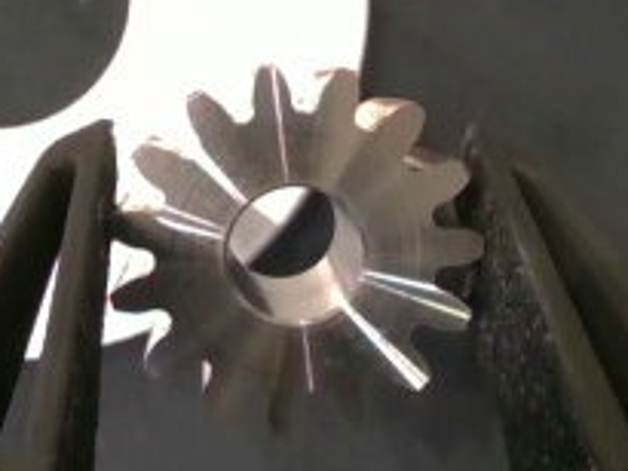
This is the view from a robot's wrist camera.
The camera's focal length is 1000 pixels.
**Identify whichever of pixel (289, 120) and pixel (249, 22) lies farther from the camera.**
pixel (249, 22)

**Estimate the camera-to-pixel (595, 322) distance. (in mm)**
102

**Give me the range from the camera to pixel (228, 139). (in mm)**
108

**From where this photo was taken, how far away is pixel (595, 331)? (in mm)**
102

